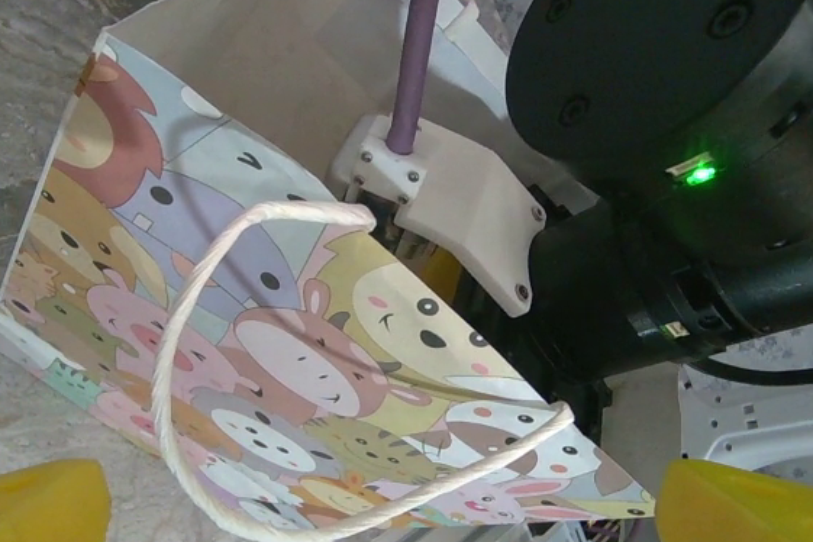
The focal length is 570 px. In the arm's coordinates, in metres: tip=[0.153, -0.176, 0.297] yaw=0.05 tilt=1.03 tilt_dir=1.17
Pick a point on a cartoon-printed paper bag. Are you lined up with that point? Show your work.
Cartoon-printed paper bag: at (332, 389)
Spot straight below the gripper: (66, 524)
Error right in the picture: about 0.037 m
Error up in the picture: about 0.039 m
Picture right, in the arm's axes = (cos(yaw), sin(yaw)) = (cos(0.05), sin(0.05)) = (0.999, 0.050)
Picture up, in the arm's axes = (-sin(yaw), cos(yaw)) = (-0.050, 0.999)
Move = error right * picture right + error up * picture up = 0.037 * (0.999, 0.050) + 0.039 * (-0.050, 0.999) = (0.035, 0.041) m
Goal = tip + move = (0.153, -0.176) + (0.035, 0.041) = (0.188, -0.135) m
Distance to move = sqrt(0.035^2 + 0.041^2) = 0.054 m
Lined up (within 0.02 m)? 0.054 >= 0.02, so no
